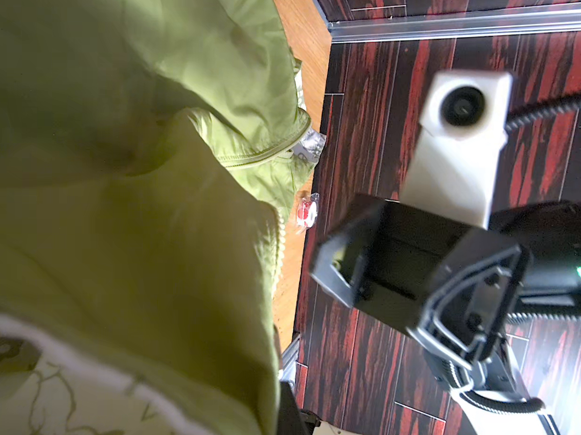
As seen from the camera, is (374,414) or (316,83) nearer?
(316,83)

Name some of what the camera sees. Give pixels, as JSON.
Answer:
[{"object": "cloth", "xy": [41, 128]}]

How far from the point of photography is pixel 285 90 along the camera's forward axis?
433mm

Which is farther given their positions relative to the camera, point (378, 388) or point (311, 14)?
point (378, 388)

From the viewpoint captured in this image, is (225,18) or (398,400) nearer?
(225,18)

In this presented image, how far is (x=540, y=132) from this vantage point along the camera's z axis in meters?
0.675

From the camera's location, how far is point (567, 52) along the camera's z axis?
2.158 feet

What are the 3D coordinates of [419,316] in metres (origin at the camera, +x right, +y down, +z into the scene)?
(0.059, 0.043, 0.155)

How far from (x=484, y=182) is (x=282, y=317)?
61.3cm

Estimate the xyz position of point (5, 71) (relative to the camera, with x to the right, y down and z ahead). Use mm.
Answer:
(-138, -66, 143)

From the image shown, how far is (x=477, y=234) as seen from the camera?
17.5cm

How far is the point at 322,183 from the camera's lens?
828 millimetres

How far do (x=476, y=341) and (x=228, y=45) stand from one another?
29.6 cm

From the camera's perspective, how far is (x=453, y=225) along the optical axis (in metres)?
0.188

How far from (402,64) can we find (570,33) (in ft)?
0.956

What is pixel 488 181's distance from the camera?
7.38 inches

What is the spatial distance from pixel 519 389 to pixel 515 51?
0.654 metres

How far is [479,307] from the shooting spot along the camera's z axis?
0.173m
